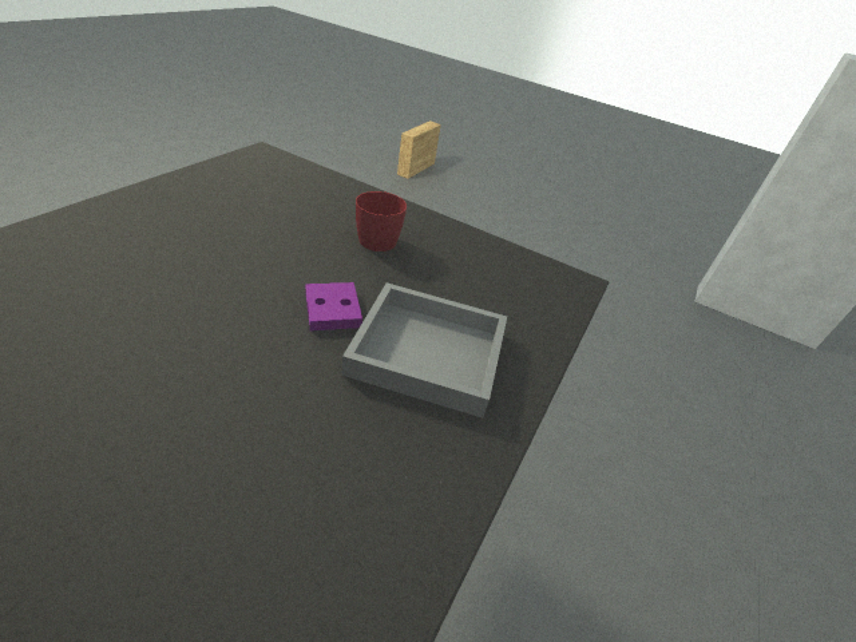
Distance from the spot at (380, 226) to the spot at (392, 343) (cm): 18
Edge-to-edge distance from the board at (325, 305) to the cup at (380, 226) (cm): 9
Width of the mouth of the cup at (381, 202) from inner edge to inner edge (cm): 6
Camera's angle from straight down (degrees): 50
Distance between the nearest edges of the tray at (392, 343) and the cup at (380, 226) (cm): 10
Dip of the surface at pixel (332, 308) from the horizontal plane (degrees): 1
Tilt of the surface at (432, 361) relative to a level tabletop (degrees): 0
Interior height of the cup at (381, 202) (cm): 5
